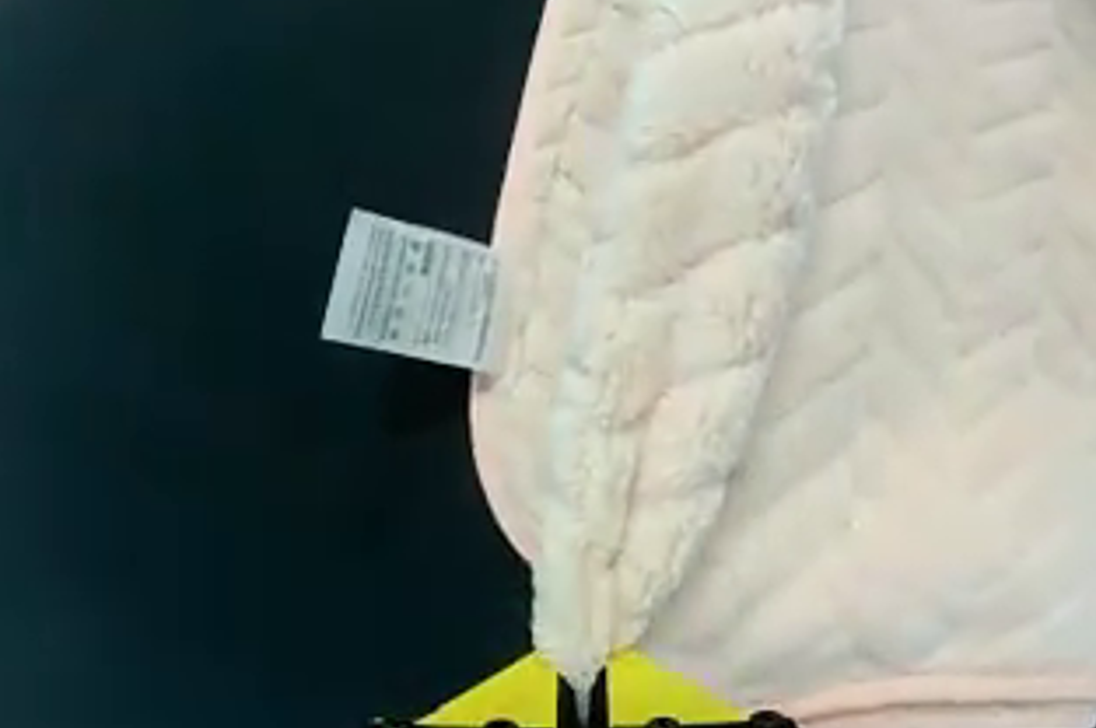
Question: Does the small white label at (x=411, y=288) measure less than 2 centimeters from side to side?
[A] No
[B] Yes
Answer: A

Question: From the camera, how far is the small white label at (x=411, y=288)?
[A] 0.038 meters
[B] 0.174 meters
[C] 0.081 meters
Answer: B

